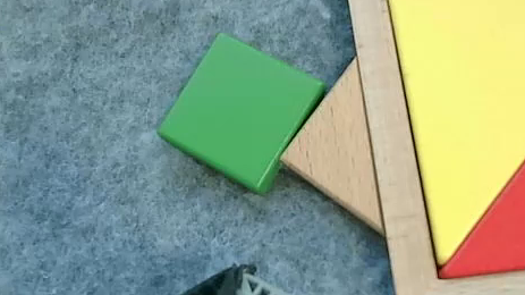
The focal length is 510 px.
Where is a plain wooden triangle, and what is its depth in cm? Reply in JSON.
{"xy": [339, 149], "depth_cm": 13.8}
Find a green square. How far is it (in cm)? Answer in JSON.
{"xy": [243, 112], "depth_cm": 14.5}
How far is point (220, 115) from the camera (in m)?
0.146
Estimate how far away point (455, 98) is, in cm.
13.0
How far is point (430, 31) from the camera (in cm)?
13.5
